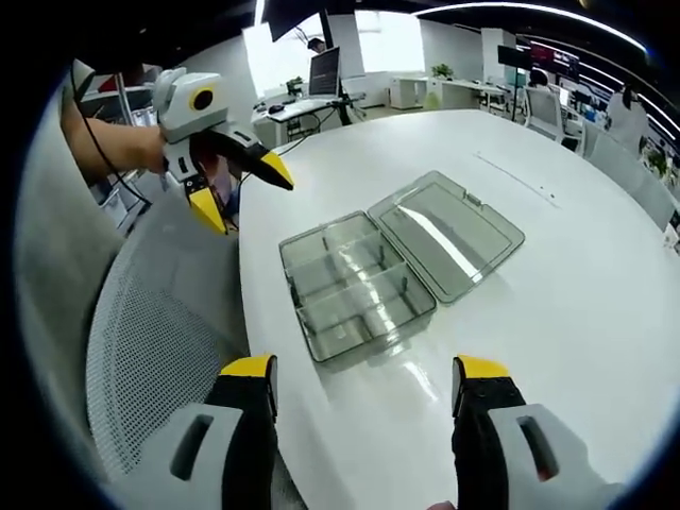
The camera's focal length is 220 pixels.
**Which sits closer to the camera, the spot at <427, 361> or the spot at <343, 329>, in this frame? Answer in JSON.**
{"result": "spot at <427, 361>"}

**camera to the lid at <452, 232> distance pls
In centimeters, please. Answer in JSON.**
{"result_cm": 23.6}

**If you measured from the camera, how much farther would the spot at <511, 162> be than the spot at <344, 333>, in centimeters? Answer in JSON.**
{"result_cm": 22.1}

**What depth would a depth sensor at the camera report for the spot at <507, 383>, in centimeters? Answer in JSON.**
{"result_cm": 7.0}

**From the camera's point of view, is the spot at <350, 210> or the spot at <196, 202> farther away? Answer in JSON.**
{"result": "spot at <350, 210>"}

**I'd like to know the distance between the lid at <452, 232> and the spot at <350, 210>. In centimeters, please. Answer in JSON.**
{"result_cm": 18.7}

**I want to know how far the spot at <427, 361> is from the spot at <507, 383>. In centimeters, please. Answer in JSON.**
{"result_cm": 13.1}

